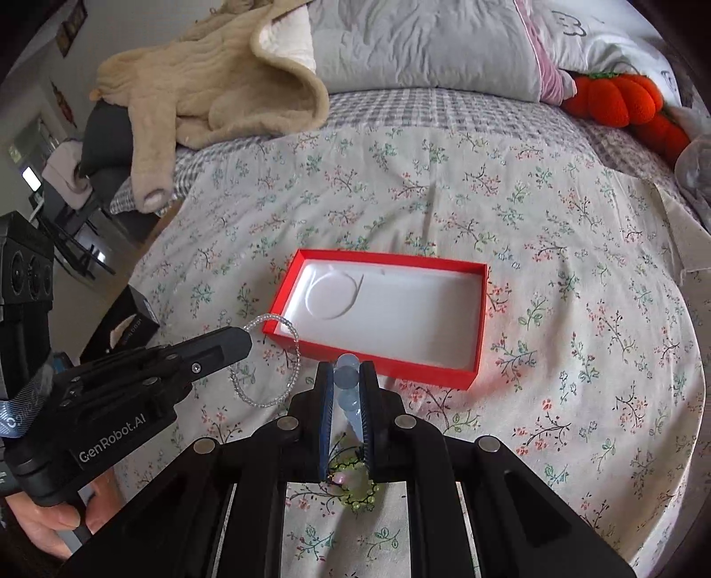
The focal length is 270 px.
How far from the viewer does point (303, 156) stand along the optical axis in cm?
44.3

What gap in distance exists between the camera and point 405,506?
0.547 feet

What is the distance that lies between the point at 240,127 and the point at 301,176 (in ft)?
0.92

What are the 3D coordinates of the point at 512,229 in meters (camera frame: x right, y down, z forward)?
(0.203, -0.088, 0.285)

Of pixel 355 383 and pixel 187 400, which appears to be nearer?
pixel 355 383

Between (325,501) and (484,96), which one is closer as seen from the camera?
(325,501)

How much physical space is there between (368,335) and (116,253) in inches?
76.61

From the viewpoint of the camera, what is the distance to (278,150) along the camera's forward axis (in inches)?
18.05

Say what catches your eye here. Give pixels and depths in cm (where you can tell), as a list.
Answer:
- floral bedspread (555, 311): 21.5 cm
- clear beaded bracelet (266, 363)
- open red box (381, 306): 23.5 cm

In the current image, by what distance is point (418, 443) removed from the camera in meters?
0.07

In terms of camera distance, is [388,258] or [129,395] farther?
[388,258]

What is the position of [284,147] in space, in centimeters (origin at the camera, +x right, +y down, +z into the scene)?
(-12.0, -29.0, 45.0)

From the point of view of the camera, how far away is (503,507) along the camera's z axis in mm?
41

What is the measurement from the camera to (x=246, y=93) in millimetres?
603

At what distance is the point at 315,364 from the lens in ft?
0.86

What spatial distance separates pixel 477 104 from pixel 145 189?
913mm

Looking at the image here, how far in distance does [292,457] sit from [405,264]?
196 mm

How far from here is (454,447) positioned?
0.222 feet
